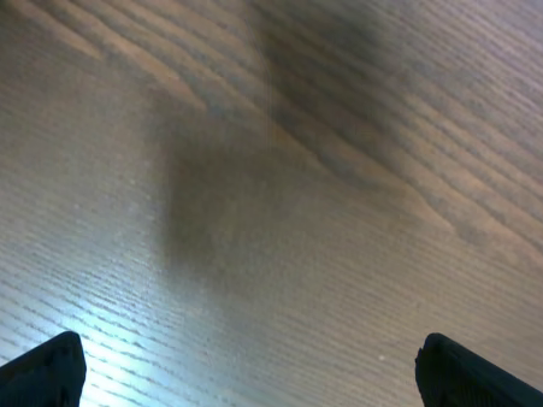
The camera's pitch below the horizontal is 77 deg.
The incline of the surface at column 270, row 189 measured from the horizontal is 0 deg.
